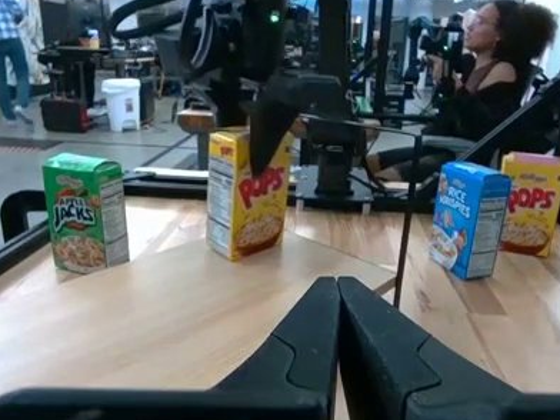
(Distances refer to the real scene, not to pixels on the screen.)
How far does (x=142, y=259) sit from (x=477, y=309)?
34.9 centimetres

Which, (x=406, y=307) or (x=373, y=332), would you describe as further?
(x=406, y=307)

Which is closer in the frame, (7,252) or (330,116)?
(7,252)

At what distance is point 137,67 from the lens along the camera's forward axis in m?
5.438

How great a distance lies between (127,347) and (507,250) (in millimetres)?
515

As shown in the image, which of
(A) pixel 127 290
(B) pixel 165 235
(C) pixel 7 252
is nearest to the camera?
(A) pixel 127 290

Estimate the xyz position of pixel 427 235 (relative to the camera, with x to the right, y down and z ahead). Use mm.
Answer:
(218, 37, 673)

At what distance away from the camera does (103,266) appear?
51.5cm

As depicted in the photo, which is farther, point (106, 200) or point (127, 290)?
point (106, 200)

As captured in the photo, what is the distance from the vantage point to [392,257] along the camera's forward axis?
0.589 meters

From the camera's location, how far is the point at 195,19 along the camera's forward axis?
358 millimetres

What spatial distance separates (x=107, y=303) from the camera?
0.385 meters

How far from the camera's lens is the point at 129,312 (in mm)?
371

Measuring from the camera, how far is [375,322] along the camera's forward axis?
80 mm

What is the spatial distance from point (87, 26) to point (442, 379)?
18.196 feet

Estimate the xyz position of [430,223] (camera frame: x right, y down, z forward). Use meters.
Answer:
(0.238, 0.022, 0.721)

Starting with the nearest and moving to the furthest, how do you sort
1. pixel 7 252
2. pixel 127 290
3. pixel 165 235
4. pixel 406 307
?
pixel 127 290
pixel 406 307
pixel 7 252
pixel 165 235

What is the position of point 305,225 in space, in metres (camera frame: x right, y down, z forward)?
(0.038, 0.023, 0.692)

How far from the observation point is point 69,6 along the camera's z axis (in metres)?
4.767

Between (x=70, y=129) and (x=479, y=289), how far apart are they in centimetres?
532.9

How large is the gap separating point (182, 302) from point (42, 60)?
5310 mm

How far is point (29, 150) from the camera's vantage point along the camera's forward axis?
178.11 inches

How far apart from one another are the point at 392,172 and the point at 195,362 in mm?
610
